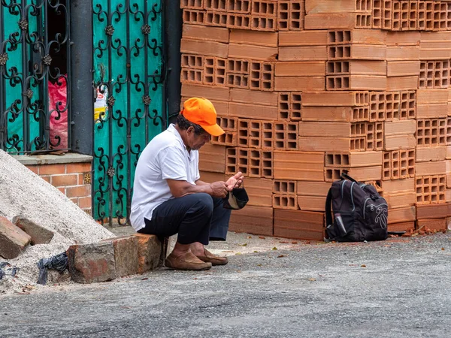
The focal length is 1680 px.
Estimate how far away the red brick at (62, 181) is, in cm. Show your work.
Endpoints: (48, 181), (78, 178)
True size ≈ 30.7 cm
Size in pixels = sqrt((78 - 48)^2 + (181 - 178)^2) = 30 px
Distance from the camera = focal length * true size / size in pixels = 1680 * 30.7 / 30 = 1719.2 cm
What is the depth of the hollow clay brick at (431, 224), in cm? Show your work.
Endpoints: (416, 225), (446, 224)
True size ≈ 33.9 cm
Size in pixels = sqrt((446 - 416)^2 + (225 - 224)^2) = 30 px
Distance from the camera = focal length * true size / size in pixels = 1680 * 33.9 / 30 = 1898.4 cm
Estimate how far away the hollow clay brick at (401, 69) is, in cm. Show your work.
Endpoints: (386, 68), (420, 67)
True size ≈ 35.5 cm
Size in pixels = sqrt((420 - 386)^2 + (68 - 67)^2) = 34 px
Distance from the camera = focal length * true size / size in pixels = 1680 * 35.5 / 34 = 1754.1 cm
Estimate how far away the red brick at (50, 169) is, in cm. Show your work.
Endpoints: (39, 170), (65, 168)
True size ≈ 26.4 cm
Size in pixels = sqrt((65 - 39)^2 + (170 - 168)^2) = 26 px
Distance from the camera = focal length * true size / size in pixels = 1680 * 26.4 / 26 = 1705.8 cm
